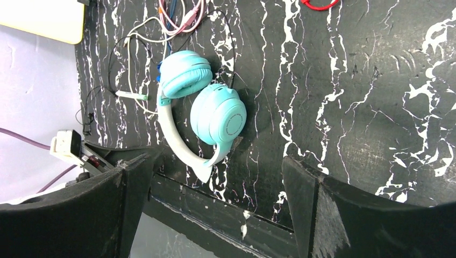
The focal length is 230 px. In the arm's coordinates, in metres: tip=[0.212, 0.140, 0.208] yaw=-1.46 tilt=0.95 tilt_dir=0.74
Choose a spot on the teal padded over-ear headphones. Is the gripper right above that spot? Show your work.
Teal padded over-ear headphones: at (219, 112)
Going straight down, the gripper lands at: (317, 126)
Offset right in the image ~ -0.110 m
Offset up in the image ~ 0.016 m
Image right, in the arm's axes = (cos(yaw), sin(yaw)) = (cos(-1.46), sin(-1.46)) = (0.111, -0.994)
Image up, in the arm's axes = (-sin(yaw), cos(yaw)) = (0.994, 0.111)
Move = offset right * image right + offset up * image up = -0.110 * (0.111, -0.994) + 0.016 * (0.994, 0.111) = (0.004, 0.111) m
New position = tip + move = (0.212, 0.140) + (0.004, 0.111) = (0.216, 0.251) m
Distance to move = sqrt(0.004**2 + 0.111**2) = 0.111 m
Lined up (within 0.02 m)? 0.111 >= 0.02, so no
